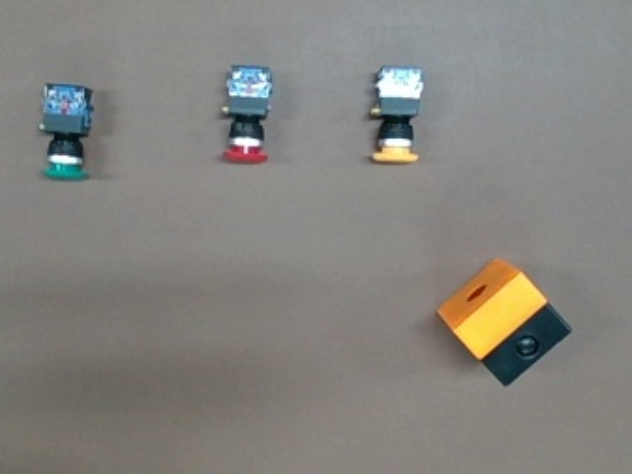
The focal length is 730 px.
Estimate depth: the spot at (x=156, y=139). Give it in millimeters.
629 mm
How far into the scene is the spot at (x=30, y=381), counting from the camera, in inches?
25.7 in
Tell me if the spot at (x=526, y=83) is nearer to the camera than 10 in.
no
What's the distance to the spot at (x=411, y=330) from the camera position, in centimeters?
65.7 cm
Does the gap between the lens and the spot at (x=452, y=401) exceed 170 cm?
no
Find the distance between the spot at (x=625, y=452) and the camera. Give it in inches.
26.7 in
